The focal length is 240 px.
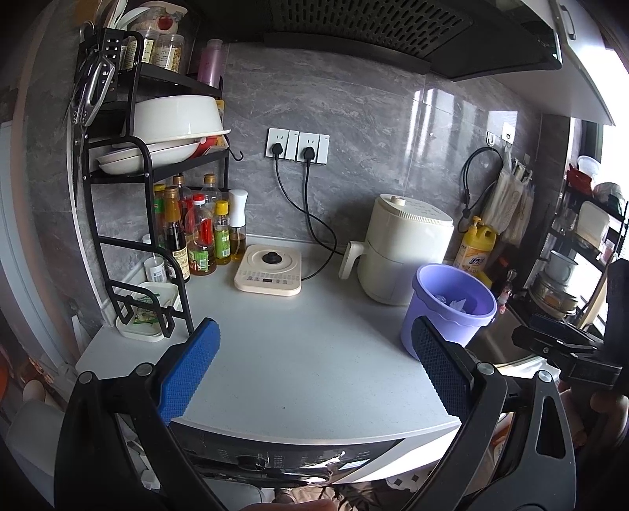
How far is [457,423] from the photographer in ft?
1.036

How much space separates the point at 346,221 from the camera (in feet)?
2.475

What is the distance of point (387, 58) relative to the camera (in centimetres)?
47.6

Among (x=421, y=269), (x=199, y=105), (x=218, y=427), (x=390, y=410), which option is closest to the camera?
(x=218, y=427)

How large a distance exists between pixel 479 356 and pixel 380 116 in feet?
2.327

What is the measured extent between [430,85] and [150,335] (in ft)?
3.186

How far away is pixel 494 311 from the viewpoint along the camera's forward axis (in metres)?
0.361

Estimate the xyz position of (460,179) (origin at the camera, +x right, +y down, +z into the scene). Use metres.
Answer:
(0.496, -0.248, 0.687)

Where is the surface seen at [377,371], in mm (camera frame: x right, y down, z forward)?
(126, 235, 425)

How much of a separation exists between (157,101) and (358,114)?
1.726ft

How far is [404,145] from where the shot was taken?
64.3 cm

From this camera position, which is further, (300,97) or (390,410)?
(300,97)

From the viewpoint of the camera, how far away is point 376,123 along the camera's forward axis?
61.3 centimetres

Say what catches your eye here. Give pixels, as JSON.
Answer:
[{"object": "black range hood", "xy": [374, 28]}]

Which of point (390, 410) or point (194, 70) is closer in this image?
point (390, 410)

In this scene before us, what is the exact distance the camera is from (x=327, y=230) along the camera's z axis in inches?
30.19

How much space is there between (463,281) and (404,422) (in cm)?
34.6

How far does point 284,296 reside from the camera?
1.968ft
